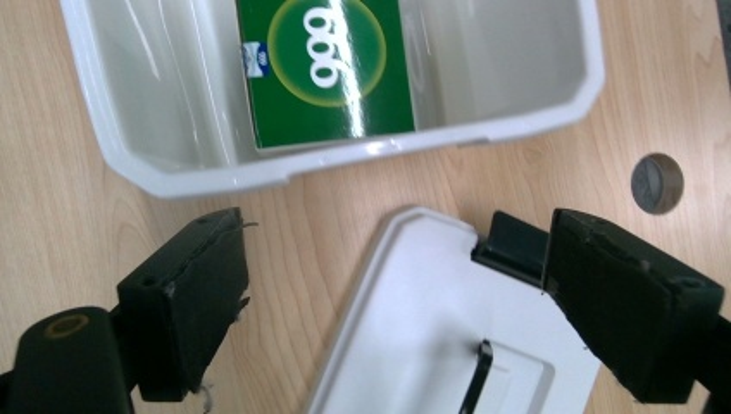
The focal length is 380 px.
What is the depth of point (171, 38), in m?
0.234
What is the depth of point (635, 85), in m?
0.292
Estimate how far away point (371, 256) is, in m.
0.249
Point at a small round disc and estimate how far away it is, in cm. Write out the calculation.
Location: (656, 183)
Edge pixels: (657, 152), (657, 214)
Apparent size = 214 - 152 = 62 px
Real size: about 5.0 cm
Distance = focal length * real size / apparent size = 380 * 5.0 / 62 = 30.6 cm
